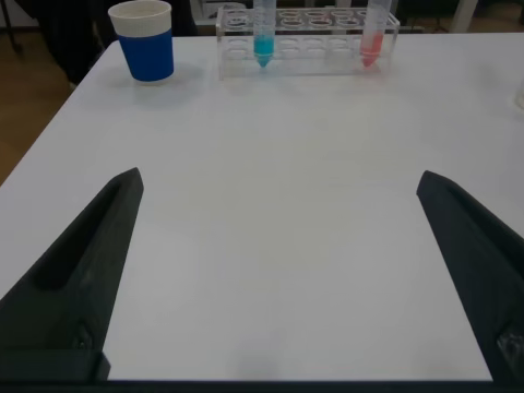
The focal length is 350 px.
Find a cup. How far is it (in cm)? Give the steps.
Pixel: (144, 37)
Edge pixels: (119, 42), (172, 39)
Size in the image = sqrt((172 - 119)^2 + (42 - 39)^2) = 53 px
Actual size: about 6.4 cm
Depth = focal length * actual size / size in the image = 350 * 6.4 / 53 = 42.3 cm
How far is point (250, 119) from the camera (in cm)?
41.8
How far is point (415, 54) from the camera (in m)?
0.56
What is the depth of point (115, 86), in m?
0.48
